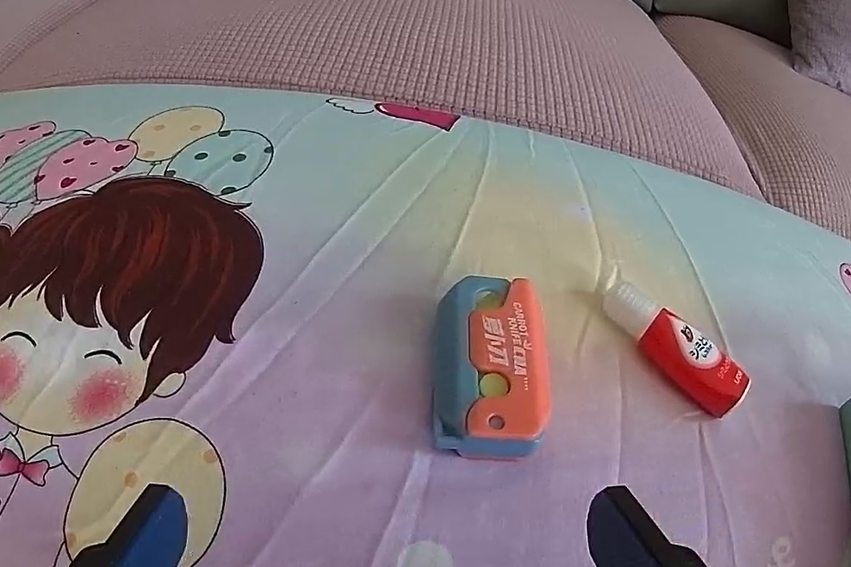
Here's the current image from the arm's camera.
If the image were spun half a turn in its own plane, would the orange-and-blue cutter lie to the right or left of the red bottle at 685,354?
right
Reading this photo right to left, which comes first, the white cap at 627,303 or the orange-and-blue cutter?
the white cap
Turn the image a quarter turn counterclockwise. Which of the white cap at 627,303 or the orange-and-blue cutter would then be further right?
the orange-and-blue cutter
